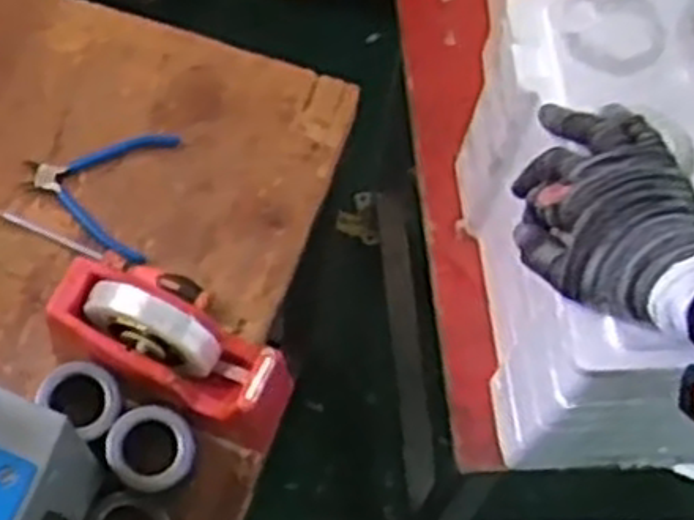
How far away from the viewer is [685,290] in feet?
1.935

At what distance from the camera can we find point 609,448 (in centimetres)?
79.7

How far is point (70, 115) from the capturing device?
999 mm

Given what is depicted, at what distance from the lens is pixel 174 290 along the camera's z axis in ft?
2.944

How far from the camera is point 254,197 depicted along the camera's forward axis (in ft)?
3.116

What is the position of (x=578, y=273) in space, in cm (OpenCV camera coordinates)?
(13.2, 0.8, 64.1)

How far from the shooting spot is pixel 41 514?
0.696 meters

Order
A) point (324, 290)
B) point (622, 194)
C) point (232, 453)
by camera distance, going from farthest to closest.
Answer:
point (324, 290) > point (232, 453) > point (622, 194)

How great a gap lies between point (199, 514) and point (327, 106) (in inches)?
15.80

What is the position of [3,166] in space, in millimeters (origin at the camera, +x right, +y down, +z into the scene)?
(-327, -90, 968)

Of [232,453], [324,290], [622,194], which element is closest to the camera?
[622,194]

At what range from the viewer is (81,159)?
0.973 meters

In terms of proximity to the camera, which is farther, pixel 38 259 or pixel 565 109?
pixel 38 259

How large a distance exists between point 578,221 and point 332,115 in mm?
414

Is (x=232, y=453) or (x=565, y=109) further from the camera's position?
(x=232, y=453)

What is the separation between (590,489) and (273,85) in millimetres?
939

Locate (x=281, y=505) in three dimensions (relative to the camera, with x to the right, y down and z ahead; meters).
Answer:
(-0.102, 0.376, 1.601)

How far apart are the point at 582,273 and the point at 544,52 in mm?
172

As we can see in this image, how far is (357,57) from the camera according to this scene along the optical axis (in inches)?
72.90

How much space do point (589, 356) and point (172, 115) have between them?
0.528m

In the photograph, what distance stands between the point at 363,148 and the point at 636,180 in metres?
1.011

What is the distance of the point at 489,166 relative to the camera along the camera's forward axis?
2.807 feet

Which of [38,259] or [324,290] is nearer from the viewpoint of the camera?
[38,259]
